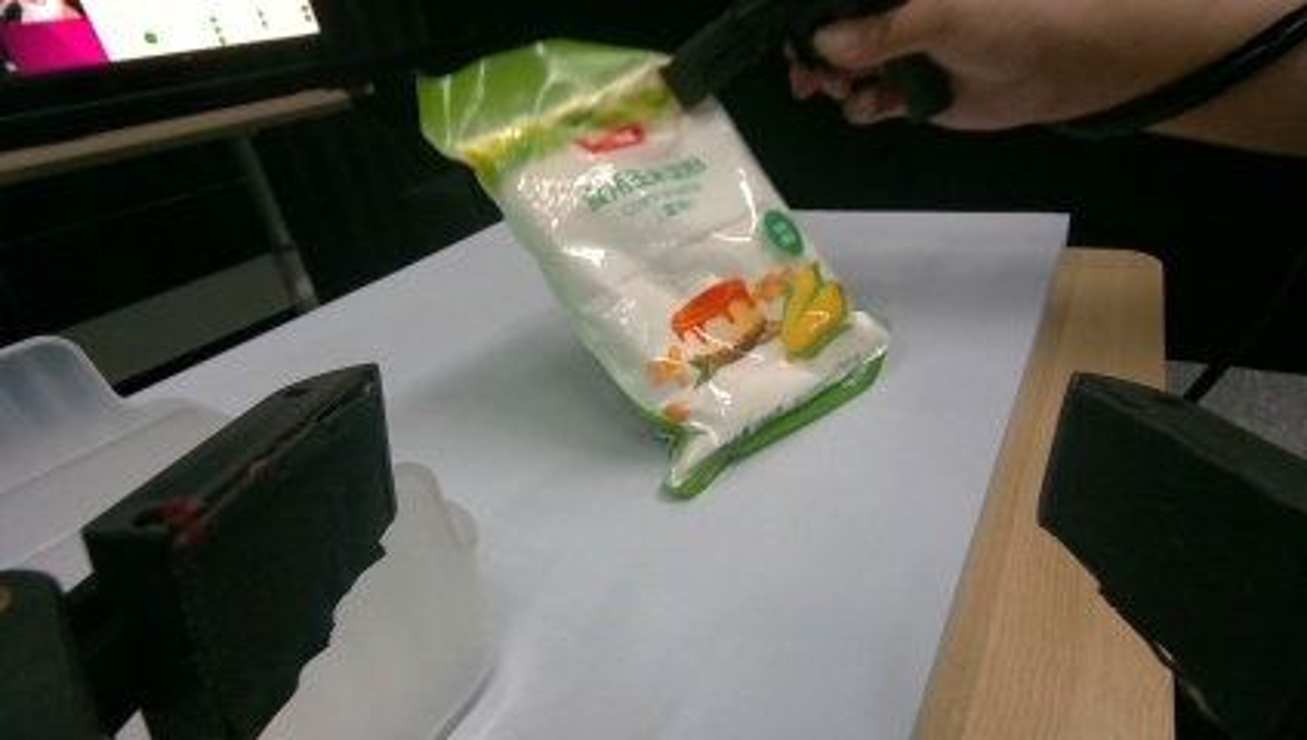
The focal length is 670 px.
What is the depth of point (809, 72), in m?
0.361
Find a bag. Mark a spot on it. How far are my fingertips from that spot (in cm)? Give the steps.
Where the fingertips would meet: pixel (710, 414), depth ≈ 11.4 cm
Bag: pixel (679, 263), depth ≈ 30.6 cm
Ahead = object depth − fingertip depth = 30.6 − 11.4 = 19.2 cm
Right of the fingertips ≈ 0.2 cm
Down from the fingertips ≈ -5.6 cm
Straight-line distance = √(ahead² + right² + down²) = √(19.2² + 0.2² + (-5.6)²) = 20.0 cm
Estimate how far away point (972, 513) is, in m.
0.240
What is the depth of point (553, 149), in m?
0.306
